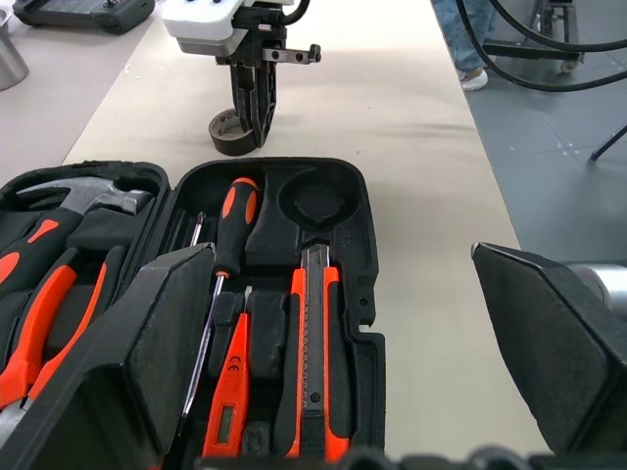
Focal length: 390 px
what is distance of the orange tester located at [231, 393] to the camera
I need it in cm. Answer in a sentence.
Relative to the camera, the orange tester located at [231, 393] sits at a depth of 19.9 cm.
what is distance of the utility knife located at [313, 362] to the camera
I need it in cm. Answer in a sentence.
Relative to the camera, the utility knife located at [313, 362] sits at a depth of 20.4 cm.
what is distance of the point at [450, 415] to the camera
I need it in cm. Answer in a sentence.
Relative to the camera, the point at [450, 415] sits at a depth of 20.3 cm.
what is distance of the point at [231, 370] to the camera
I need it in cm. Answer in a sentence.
Relative to the camera, the point at [231, 370] sits at a depth of 20.7 cm.
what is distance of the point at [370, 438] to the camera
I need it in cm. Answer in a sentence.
Relative to the camera, the point at [370, 438] sits at a depth of 18.1 cm.
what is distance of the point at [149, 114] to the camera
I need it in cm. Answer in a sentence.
Relative to the camera, the point at [149, 114] sits at a depth of 41.0 cm.
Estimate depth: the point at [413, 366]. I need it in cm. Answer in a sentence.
The camera sees the point at [413, 366] at a depth of 22.1 cm.
